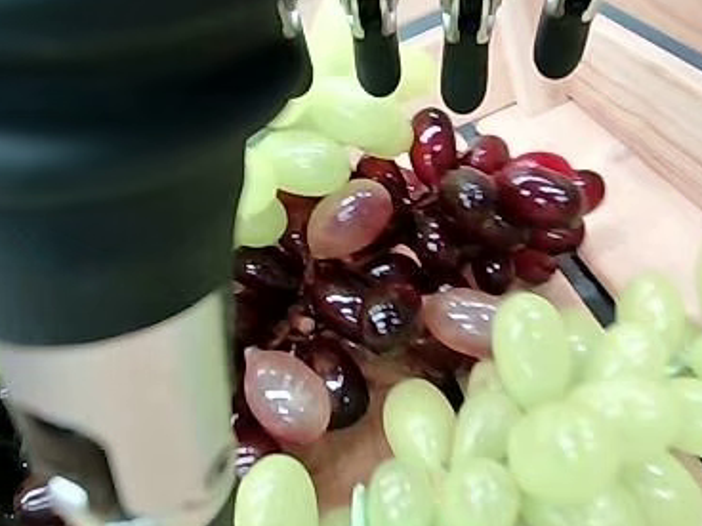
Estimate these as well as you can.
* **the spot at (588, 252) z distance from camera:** 286 mm
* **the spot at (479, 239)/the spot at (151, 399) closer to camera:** the spot at (151, 399)
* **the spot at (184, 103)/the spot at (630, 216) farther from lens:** the spot at (630, 216)
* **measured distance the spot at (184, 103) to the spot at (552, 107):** 351 mm
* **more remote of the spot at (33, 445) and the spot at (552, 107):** the spot at (552, 107)
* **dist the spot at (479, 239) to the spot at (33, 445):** 203 mm
